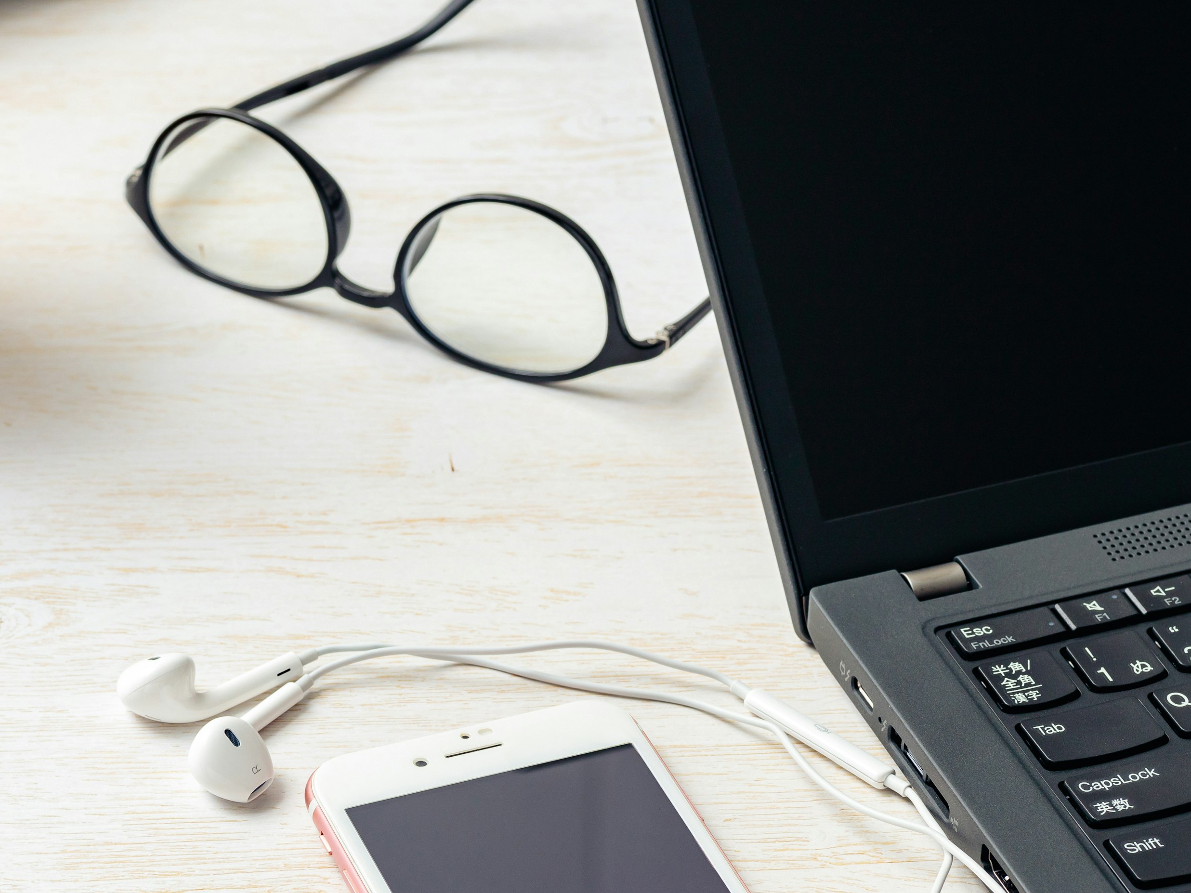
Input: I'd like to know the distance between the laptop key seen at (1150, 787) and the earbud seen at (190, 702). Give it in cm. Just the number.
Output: 16.9
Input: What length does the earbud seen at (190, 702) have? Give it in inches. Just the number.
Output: 1.3
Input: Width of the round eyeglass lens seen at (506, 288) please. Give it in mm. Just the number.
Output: 49
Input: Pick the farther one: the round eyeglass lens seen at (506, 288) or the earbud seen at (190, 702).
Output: round eyeglass lens
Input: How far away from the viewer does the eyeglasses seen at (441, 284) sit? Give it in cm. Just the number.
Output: 52.1
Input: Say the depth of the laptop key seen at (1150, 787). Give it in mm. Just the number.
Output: 394
